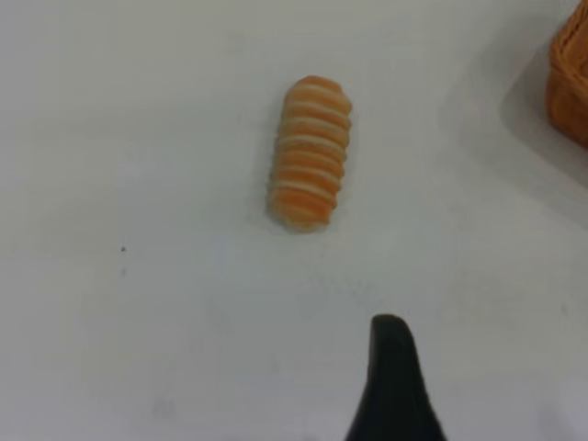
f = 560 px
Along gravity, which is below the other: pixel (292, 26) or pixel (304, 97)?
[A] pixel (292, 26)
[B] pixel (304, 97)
[A]
